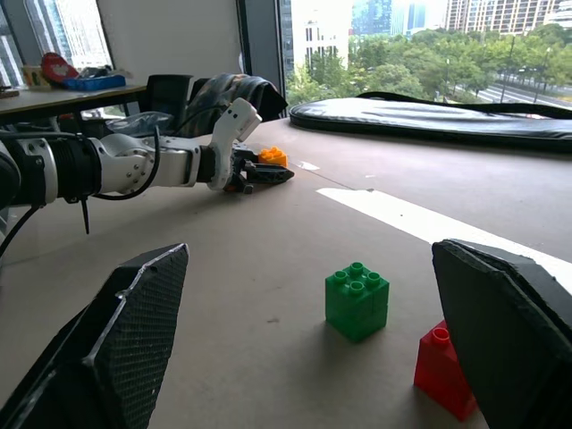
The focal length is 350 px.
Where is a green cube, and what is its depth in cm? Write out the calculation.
Location: (357, 304)
Opposite edges: (325, 302), (388, 302)
Size in pixels = 388 - 325 = 63 px
Real size ≈ 4.4 cm
Depth = focal length × real size / size in pixels = 350 × 4.4 / 63 = 24.4 cm
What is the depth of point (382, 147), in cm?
63.8
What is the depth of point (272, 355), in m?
0.24
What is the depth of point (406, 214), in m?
0.40
